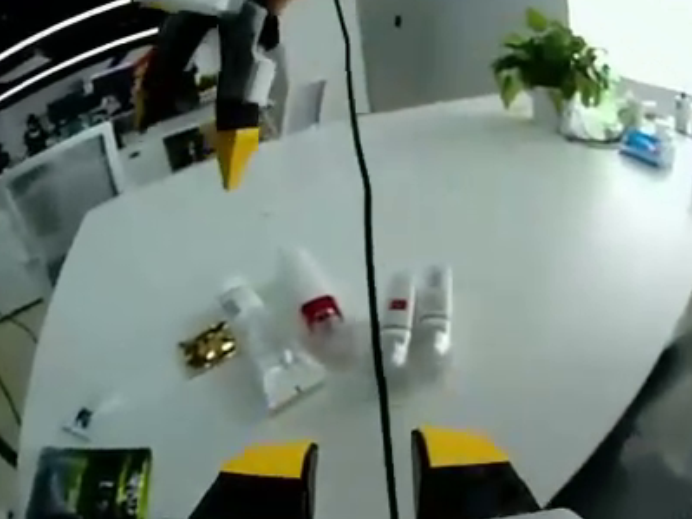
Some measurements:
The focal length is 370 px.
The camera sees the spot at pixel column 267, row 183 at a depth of 78 cm.
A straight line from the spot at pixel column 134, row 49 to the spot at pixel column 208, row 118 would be 378 cm long.
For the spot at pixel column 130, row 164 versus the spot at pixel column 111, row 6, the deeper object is the spot at pixel column 111, row 6.
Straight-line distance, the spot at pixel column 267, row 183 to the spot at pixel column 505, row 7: 249 cm.
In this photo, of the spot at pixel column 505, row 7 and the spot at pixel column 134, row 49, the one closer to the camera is the spot at pixel column 505, row 7.
